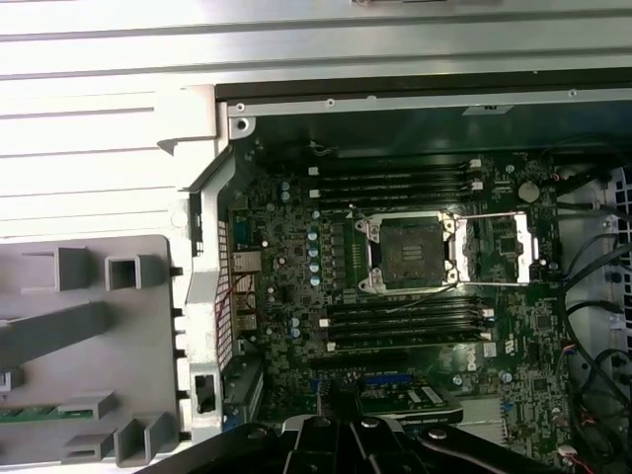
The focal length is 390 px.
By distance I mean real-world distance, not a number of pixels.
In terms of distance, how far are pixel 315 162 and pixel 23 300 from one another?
30.7cm

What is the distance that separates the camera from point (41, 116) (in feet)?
1.248

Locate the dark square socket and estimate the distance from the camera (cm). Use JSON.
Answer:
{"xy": [410, 253], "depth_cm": 36.3}

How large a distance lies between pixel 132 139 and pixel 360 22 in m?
0.255

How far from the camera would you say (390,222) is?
1.193ft

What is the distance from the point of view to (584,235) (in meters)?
0.383

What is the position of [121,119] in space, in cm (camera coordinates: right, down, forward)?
(-19.0, -12.0, 38.2)

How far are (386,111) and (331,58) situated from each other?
200 millimetres

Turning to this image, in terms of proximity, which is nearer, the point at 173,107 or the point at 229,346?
the point at 173,107

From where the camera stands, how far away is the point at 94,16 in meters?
0.383

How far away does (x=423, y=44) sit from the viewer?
1.275ft

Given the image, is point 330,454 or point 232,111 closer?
point 330,454

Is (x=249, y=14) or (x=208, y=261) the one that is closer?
(x=208, y=261)

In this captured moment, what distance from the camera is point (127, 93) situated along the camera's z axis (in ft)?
1.255

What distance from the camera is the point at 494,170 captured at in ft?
1.213

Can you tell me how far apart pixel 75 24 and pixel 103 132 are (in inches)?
4.42

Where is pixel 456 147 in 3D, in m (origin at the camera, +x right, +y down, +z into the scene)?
(0.127, -0.085, 0.349)

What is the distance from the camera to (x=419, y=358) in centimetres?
36.2
